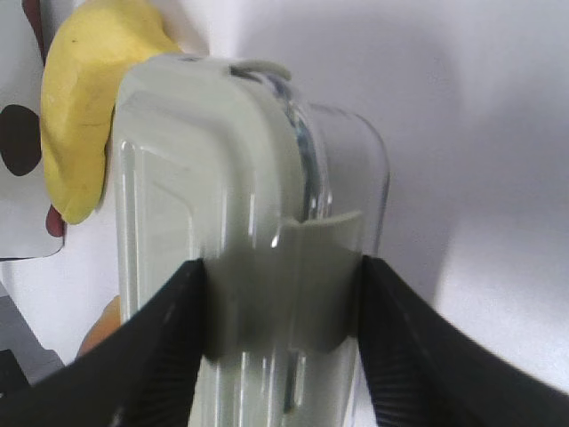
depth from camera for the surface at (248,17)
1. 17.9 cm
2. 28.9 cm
1
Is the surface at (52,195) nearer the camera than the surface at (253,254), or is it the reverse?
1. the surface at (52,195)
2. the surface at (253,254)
2
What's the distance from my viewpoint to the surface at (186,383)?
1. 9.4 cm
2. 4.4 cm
1
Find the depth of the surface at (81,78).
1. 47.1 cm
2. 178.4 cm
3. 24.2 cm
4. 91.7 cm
3
